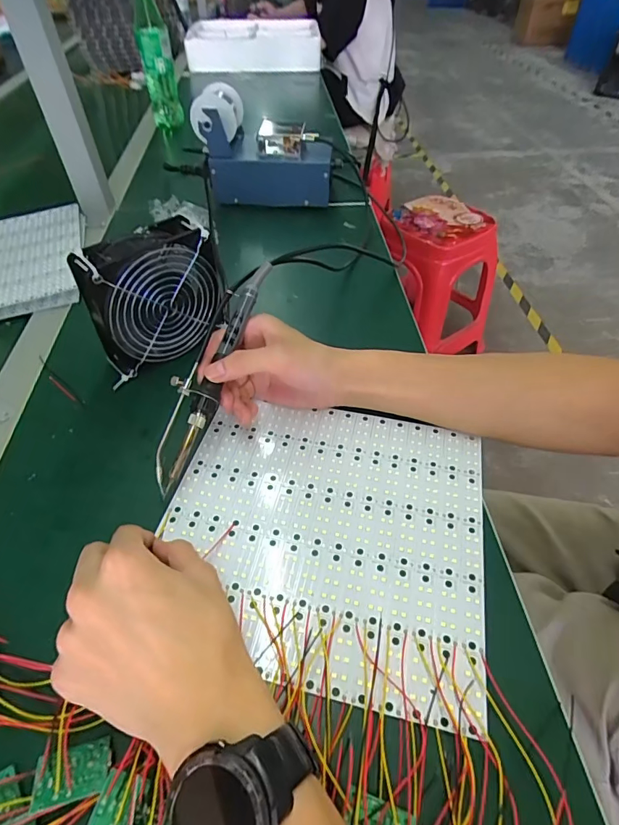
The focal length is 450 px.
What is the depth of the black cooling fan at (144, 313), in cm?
43.0
